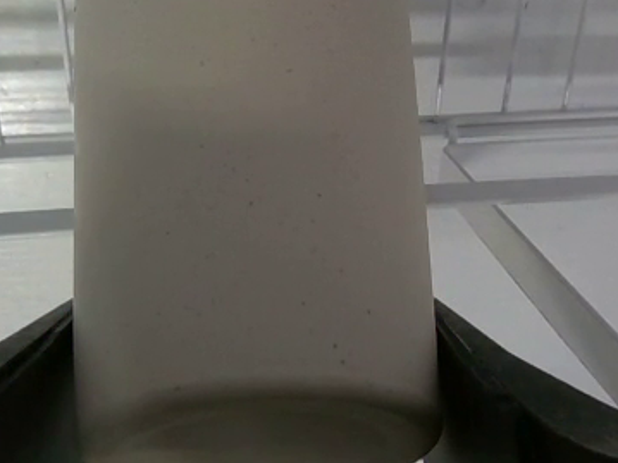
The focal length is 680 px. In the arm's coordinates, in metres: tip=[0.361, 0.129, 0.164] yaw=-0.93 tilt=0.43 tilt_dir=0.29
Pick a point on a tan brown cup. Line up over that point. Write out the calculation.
Tan brown cup: pixel (252, 197)
Where the gripper would land: (256, 308)
Error right in the picture ≈ -0.004 m
Error up in the picture ≈ 0.042 m
Picture right, in the arm's axes = (cos(yaw), sin(yaw)) = (cos(-0.93), sin(-0.93)) = (0.598, -0.802)
Picture up, in the arm's axes = (-sin(yaw), cos(yaw)) = (0.802, 0.598)
Move = error right × picture right + error up × picture up = -0.004 × (0.598, -0.802) + 0.042 × (0.802, 0.598) = (0.031, 0.028) m
Goal = tip + move = (0.361, 0.129) + (0.031, 0.028) = (0.392, 0.157) m
Distance to move = √(0.031² + 0.028²) = 0.042 m
Lined up before moving (within 0.02 m)? 0.042 ≥ 0.02, so no
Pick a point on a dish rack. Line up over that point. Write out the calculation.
Dish rack: pixel (543, 126)
Where the gripper would land: (256, 308)
Error right in the picture ≈ 0.122 m
Error up in the picture ≈ -0.001 m
Picture right, in the arm's axes = (cos(yaw), sin(yaw)) = (cos(-0.93), sin(-0.93)) = (0.598, -0.802)
Picture up, in the arm's axes = (-sin(yaw), cos(yaw)) = (0.802, 0.598)
Move = error right × picture right + error up × picture up = 0.122 × (0.598, -0.802) + (-0.001) × (0.802, 0.598) = (0.072, -0.098) m
Goal = tip + move = (0.361, 0.129) + (0.072, -0.098) = (0.433, 0.031) m
Distance to move = √(0.072² + (-0.098)²) = 0.122 m
Lined up before moving (within 0.02 m)? 0.122 ≥ 0.02, so no
